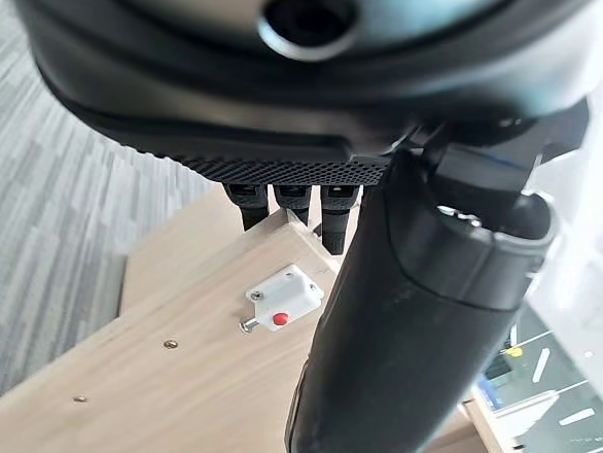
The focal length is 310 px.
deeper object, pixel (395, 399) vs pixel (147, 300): pixel (147, 300)
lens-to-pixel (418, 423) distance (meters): 0.062
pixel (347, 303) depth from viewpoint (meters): 0.063
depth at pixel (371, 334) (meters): 0.059
